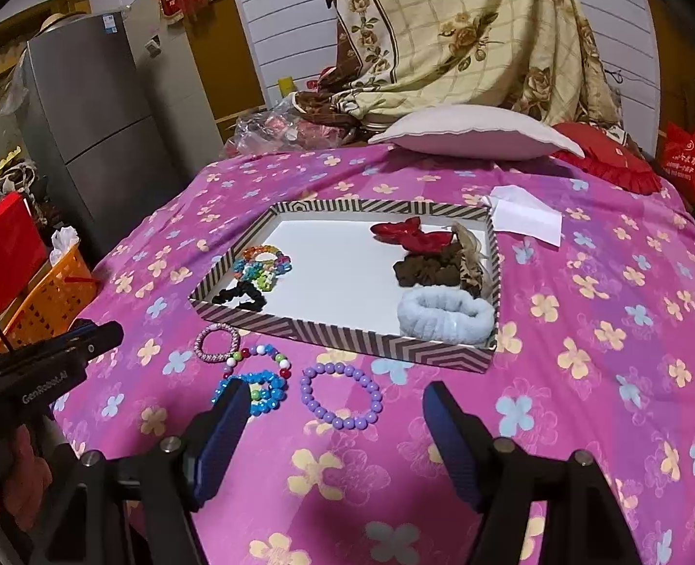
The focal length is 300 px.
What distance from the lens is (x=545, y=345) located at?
23.1 cm

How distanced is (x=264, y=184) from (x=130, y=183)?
948mm

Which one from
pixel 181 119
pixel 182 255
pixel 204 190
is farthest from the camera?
pixel 181 119

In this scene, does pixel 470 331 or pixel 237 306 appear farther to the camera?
pixel 237 306

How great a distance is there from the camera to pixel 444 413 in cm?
9.2

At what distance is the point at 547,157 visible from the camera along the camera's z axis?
0.549 m

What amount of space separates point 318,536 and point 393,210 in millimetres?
391

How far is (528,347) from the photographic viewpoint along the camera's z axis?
0.771 feet

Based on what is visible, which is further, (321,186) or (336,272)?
(321,186)

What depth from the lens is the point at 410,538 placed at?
0.467 feet

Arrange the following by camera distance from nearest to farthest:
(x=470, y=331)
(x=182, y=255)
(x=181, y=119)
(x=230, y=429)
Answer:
(x=230, y=429) < (x=470, y=331) < (x=182, y=255) < (x=181, y=119)

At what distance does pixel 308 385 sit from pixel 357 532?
13.3 centimetres

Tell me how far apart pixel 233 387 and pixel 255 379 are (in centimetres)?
17.0

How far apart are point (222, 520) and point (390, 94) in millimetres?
1077

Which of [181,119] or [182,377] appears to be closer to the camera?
[182,377]

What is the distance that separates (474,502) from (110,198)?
4.922 feet

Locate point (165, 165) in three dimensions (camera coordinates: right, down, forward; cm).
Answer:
(-94.0, -63.8, 126.9)

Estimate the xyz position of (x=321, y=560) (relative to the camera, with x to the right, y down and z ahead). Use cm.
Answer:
(-1.5, 19.0, 13.7)

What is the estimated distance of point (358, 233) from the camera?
0.418m

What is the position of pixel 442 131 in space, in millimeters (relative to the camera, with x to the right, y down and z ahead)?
(177, -283, 484)

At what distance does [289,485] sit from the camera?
0.607 ft

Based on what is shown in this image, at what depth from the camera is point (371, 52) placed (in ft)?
2.775

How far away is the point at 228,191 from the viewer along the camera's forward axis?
68.6cm
